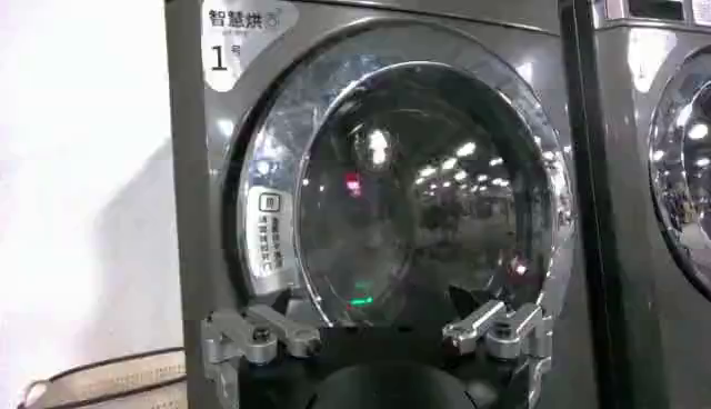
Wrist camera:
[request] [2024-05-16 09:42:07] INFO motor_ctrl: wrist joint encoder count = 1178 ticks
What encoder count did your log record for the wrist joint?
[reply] The log recorded a wrist joint encoder count of 1178 ticks.
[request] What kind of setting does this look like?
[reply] A laundry area or appliance display
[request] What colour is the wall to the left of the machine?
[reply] The wall on the left is white.
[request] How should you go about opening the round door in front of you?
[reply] Grip the door at its rim on the side away from the hinge and pull it gently along its swing, without pressing on the glass.
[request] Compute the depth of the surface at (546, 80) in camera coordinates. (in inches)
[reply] 26.0 in.
